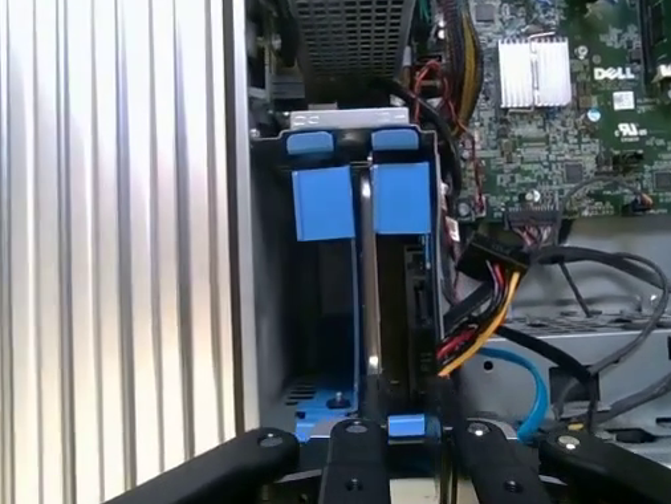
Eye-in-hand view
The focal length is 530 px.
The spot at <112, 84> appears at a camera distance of 14 inches.
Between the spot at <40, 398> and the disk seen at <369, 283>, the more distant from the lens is the spot at <40, 398>.
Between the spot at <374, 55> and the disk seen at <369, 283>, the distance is 5 inches.
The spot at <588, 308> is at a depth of 13 inches.
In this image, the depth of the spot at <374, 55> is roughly 11 inches.
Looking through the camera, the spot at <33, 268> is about 14 inches away.
